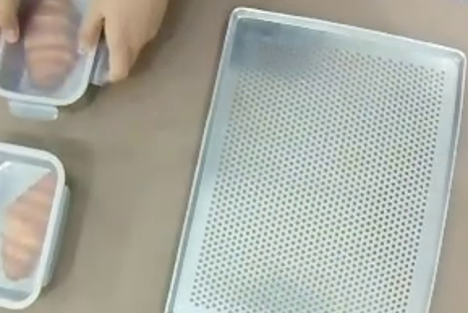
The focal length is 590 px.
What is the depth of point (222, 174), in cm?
71.0
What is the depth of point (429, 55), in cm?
68.5
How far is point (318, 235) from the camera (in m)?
0.687
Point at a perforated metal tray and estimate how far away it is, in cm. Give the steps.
Position in the image: (316, 187)
Edges: (198, 162), (446, 217)
Size in the image = sqrt((446 - 198)^2 + (217 - 162)^2) = 254 px
Actual size: about 31.2 cm
Depth = focal length * actual size / size in the image = 590 * 31.2 / 254 = 72.5 cm
